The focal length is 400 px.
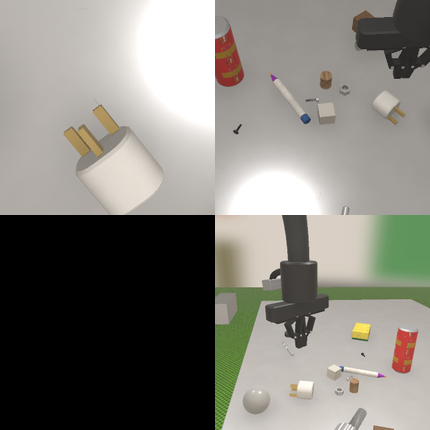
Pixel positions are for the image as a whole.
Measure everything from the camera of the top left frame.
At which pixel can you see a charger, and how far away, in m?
[115, 165], 0.219 m

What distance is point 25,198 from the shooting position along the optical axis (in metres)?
0.262

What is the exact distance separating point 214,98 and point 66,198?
0.112 meters

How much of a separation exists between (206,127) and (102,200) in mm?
78

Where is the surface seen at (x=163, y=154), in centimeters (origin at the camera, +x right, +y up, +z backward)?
(3.5, -2.9, -25.5)

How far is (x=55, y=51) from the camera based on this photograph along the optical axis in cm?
23.8

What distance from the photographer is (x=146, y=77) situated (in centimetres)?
24.2

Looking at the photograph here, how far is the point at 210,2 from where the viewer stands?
23.1 cm

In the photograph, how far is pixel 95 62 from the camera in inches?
9.44

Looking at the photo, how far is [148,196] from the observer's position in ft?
0.736

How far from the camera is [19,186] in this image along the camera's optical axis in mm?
260

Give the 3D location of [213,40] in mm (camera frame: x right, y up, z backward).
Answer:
(63, 40, -237)

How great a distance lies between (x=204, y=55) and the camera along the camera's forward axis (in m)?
0.239
